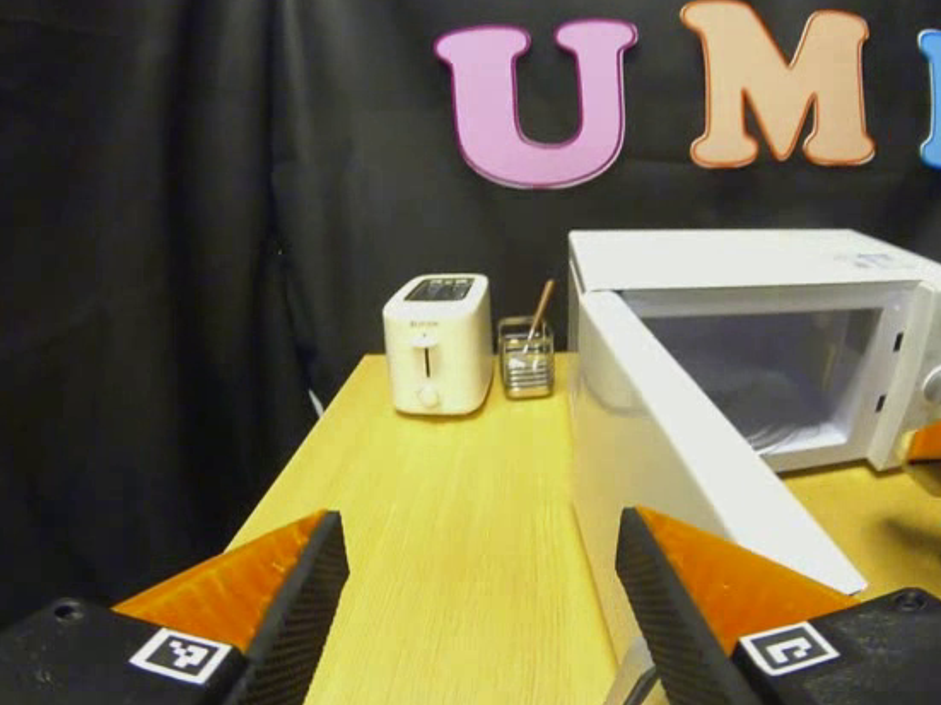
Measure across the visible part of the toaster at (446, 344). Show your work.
Real size ≈ 13.1 cm
Edges: (384, 347), (490, 342)
Size in the image = sqrt((490 - 384)^2 + (347 - 342)^2) = 106 px
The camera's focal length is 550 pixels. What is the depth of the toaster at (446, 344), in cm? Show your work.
Distance = focal length * real size / size in the image = 550 * 13.1 / 106 = 68.0 cm
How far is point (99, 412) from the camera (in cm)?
49.0
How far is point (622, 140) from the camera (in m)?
0.790
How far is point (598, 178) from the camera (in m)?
0.814
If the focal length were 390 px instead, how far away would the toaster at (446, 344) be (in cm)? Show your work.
Distance = focal length * real size / size in the image = 390 * 13.1 / 106 = 48.2 cm
